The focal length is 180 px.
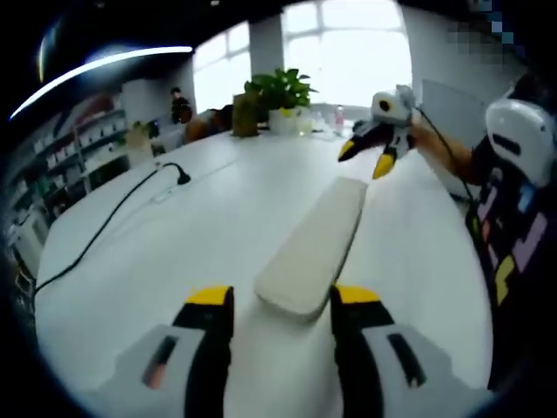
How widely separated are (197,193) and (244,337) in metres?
0.295

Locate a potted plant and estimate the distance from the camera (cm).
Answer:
(279, 93), 78.7 cm

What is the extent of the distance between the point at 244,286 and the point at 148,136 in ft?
9.509

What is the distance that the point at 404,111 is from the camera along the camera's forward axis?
0.230 meters

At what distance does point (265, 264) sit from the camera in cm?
18.4

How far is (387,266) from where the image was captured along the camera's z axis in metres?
0.166

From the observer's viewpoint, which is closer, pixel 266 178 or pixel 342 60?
pixel 266 178

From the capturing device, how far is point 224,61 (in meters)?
2.495

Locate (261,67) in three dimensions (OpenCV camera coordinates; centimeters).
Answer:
(-34.9, -220.9, 225.6)

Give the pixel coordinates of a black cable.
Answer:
(104, 227)

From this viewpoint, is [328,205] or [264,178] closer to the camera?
[328,205]

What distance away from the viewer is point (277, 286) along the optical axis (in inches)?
5.33

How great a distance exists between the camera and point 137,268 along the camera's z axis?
170mm

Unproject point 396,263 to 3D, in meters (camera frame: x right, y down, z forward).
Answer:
(0.125, 0.062, 0.167)

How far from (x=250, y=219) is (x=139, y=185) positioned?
26.5 centimetres

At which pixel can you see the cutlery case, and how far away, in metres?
(313, 246), 0.171 metres

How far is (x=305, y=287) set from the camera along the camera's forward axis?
132 millimetres

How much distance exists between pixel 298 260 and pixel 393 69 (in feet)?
8.566

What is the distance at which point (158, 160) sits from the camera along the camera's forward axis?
0.691 m

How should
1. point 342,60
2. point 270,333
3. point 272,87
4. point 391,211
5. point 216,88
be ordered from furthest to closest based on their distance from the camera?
1. point 216,88
2. point 342,60
3. point 272,87
4. point 391,211
5. point 270,333

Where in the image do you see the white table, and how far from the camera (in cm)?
[200, 217], 26.7 cm
